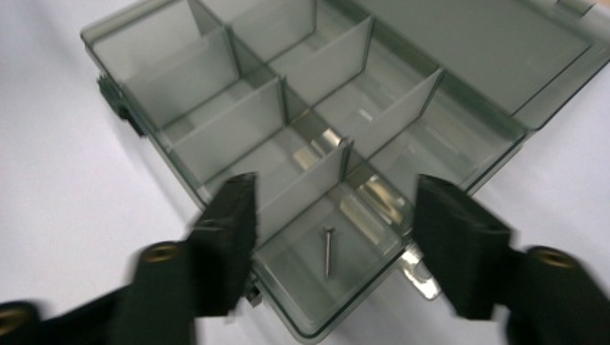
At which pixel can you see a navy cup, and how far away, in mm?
Not visible.
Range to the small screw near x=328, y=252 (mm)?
155
